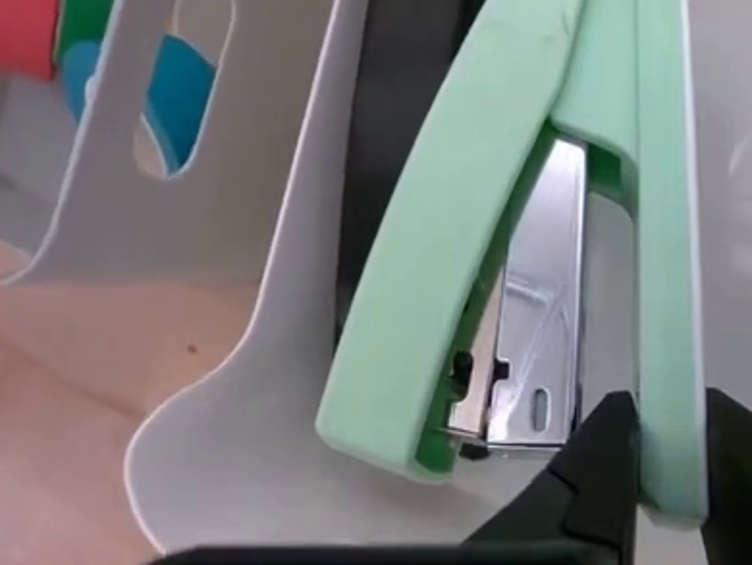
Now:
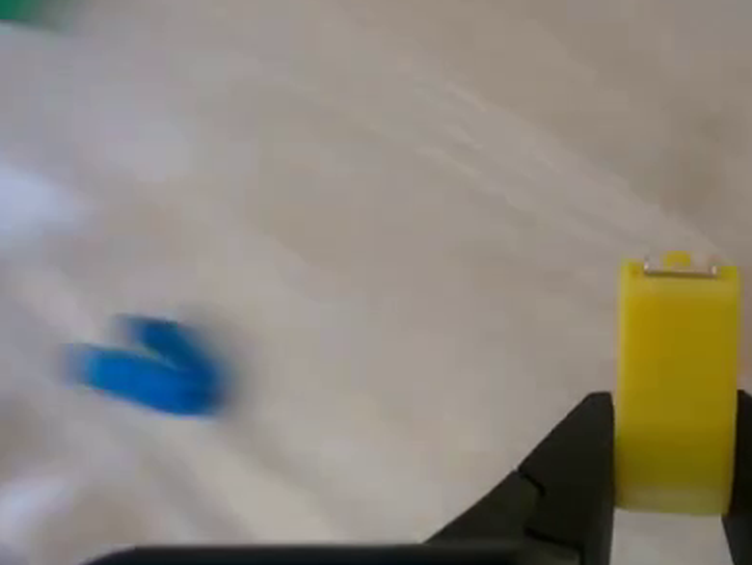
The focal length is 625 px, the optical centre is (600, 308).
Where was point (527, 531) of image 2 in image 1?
on the gripper
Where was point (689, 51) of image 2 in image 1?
out of view
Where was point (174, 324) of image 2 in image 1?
out of view
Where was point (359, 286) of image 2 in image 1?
out of view
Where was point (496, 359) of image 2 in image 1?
out of view
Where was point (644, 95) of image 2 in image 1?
out of view
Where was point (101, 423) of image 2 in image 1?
out of view
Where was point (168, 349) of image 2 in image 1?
out of view
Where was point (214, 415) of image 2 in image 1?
out of view
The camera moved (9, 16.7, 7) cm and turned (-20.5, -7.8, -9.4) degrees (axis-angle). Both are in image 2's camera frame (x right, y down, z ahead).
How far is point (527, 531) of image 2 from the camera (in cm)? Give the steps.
Match in image 1: it moves with the camera, so can't triangulate
Estimated depth ≈ 6.0 cm
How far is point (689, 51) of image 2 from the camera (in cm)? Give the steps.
Match in image 1: out of view, so can't triangulate
Estimated depth ≈ 11.9 cm
